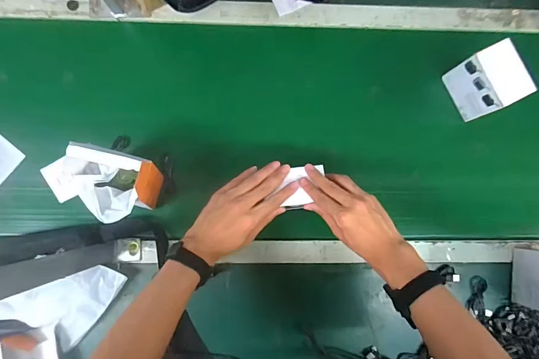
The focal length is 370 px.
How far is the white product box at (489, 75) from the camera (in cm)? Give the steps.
Edge pixels: (452, 101), (524, 64)
Physical size ≈ 14.4 cm
Size in pixels = √((524 − 452)² + (101 − 64)²) = 81 px
Distance = focal length × physical size / size in pixels = 370 × 14.4 / 81 = 65.8 cm
